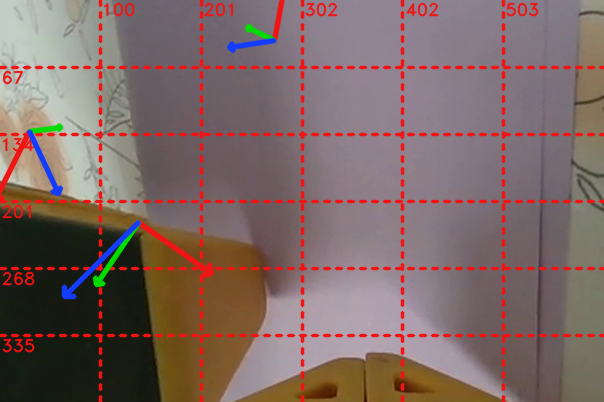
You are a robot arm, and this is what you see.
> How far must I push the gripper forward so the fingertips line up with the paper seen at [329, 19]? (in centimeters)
3.4 centimeters
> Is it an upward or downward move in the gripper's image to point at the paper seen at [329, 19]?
up
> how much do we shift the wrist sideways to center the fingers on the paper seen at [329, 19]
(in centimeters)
0.6 centimeters left
